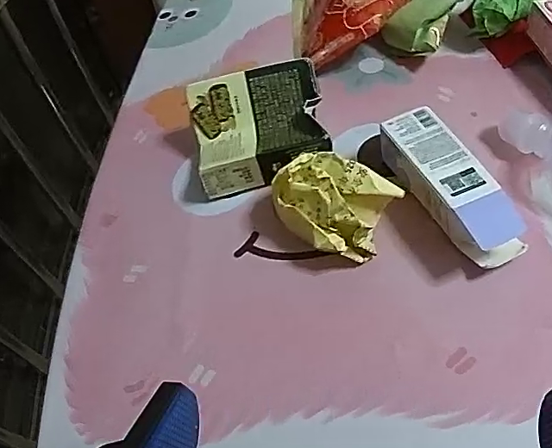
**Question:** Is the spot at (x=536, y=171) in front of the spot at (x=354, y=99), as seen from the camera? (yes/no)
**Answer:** yes

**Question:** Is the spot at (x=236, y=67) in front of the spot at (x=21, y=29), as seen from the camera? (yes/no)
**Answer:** yes

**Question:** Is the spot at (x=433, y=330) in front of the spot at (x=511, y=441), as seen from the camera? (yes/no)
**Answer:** no

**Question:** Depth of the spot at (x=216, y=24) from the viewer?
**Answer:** Somewhere near 20.6 in.

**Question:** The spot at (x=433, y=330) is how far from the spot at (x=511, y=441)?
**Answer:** approx 3.0 in

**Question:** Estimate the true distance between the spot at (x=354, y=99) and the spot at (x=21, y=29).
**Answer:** Looks like 21.7 in.

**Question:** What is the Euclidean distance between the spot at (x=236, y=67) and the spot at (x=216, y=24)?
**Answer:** Around 3.5 in, point to point.

